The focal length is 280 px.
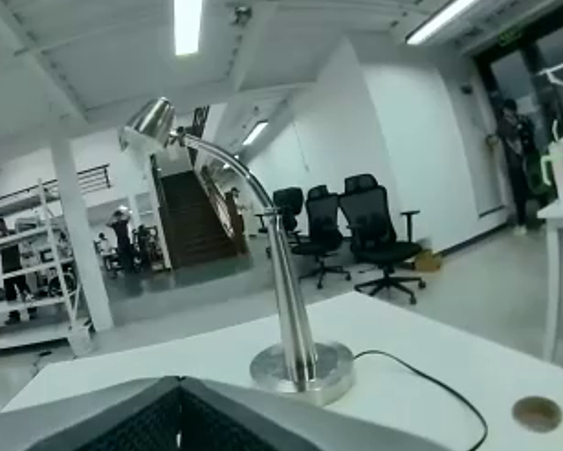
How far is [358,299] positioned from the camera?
2.207 feet

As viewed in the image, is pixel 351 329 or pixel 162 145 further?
pixel 351 329

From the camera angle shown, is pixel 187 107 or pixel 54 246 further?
pixel 187 107

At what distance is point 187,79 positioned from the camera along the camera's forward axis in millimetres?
3149

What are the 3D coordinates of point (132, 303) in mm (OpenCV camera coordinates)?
(-1969, 1080, 3302)

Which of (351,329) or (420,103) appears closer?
(351,329)

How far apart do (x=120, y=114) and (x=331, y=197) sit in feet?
9.295

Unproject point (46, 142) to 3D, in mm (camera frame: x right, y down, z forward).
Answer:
(-2876, -1168, 2624)

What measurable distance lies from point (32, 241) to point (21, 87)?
6.261 ft

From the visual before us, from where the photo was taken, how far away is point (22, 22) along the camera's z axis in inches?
48.15

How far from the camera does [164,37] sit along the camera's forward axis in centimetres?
223.2

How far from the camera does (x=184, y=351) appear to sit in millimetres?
522

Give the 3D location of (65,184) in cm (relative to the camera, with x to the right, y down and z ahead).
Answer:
(-262.0, -57.8, 272.5)

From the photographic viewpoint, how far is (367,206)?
2.842 m

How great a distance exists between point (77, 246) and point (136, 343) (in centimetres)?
150.1

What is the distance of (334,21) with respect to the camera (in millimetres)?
2868

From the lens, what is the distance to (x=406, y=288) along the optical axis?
2.615 m

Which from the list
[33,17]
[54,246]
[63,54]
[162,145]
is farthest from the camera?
[54,246]

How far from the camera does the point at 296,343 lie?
0.375 m

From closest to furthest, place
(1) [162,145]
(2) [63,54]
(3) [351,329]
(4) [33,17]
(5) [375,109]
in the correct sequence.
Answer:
(1) [162,145]
(3) [351,329]
(4) [33,17]
(2) [63,54]
(5) [375,109]

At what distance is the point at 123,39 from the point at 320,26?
209.6 cm

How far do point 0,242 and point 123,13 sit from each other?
2882 millimetres

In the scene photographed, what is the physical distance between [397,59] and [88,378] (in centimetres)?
418.8
